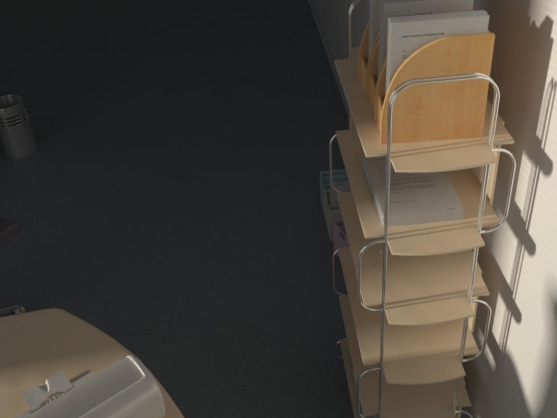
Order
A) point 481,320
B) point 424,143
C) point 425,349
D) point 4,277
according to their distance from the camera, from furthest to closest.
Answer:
point 4,277
point 481,320
point 425,349
point 424,143

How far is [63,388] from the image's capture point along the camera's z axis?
1.86 meters

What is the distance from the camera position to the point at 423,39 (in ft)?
4.77

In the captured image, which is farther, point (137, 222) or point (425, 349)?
point (137, 222)

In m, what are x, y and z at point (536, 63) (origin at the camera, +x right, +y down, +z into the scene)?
(0.61, -0.34, 1.57)

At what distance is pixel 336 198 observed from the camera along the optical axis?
3374 mm

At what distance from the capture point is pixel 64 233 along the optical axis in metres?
3.67

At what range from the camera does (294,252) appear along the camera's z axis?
3.41 metres

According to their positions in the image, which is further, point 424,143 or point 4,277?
point 4,277

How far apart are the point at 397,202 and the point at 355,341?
0.82 m

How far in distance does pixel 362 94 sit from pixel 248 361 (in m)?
1.47

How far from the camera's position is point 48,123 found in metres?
4.73

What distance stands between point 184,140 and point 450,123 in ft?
9.96

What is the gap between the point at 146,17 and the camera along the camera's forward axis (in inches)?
250

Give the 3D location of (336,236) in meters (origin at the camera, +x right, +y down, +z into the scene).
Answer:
(0.29, 0.14, 3.31)

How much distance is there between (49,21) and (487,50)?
589 centimetres

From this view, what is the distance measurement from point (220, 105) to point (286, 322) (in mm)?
2215

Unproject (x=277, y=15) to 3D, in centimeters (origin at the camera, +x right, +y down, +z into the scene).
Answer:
(-1, -181, 614)

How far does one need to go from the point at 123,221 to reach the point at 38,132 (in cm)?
138

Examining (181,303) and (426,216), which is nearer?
(426,216)

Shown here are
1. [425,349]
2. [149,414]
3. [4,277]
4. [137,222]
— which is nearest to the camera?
[149,414]

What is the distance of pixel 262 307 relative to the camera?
10.2ft

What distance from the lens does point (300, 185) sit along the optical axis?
3890 millimetres
